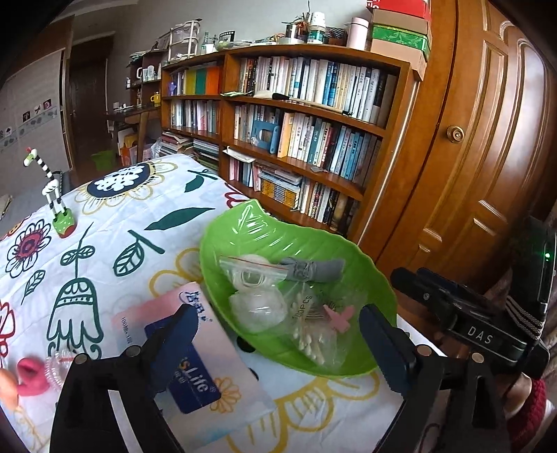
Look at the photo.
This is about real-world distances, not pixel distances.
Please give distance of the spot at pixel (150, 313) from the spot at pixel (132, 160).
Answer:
That's roughly 254.2 cm.
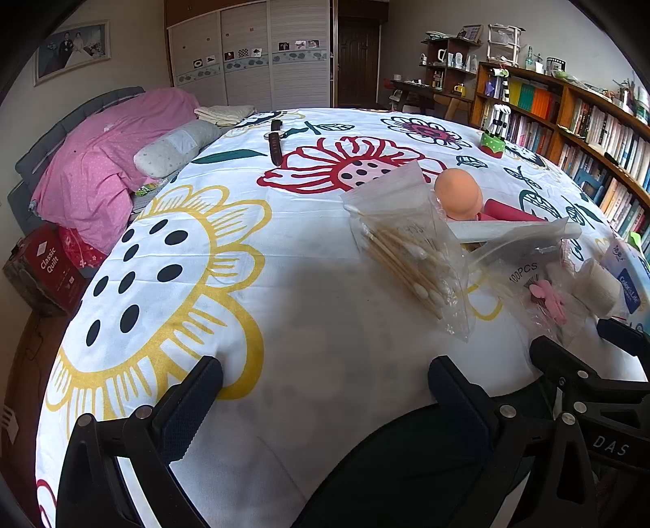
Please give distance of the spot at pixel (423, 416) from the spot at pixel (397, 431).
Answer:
That's roughly 1.4 cm.
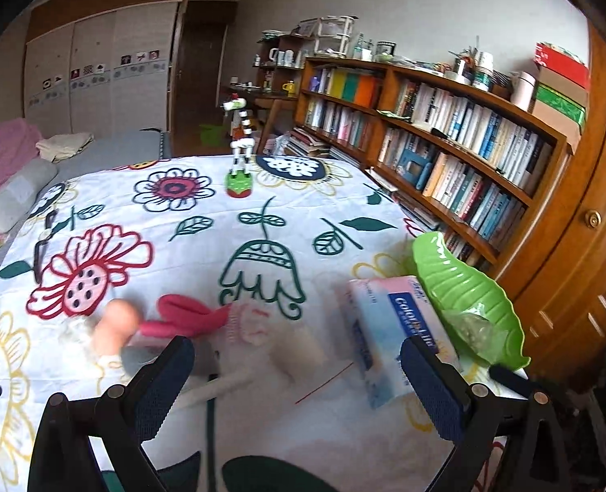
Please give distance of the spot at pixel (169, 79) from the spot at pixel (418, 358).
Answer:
That's roughly 370.2 cm.
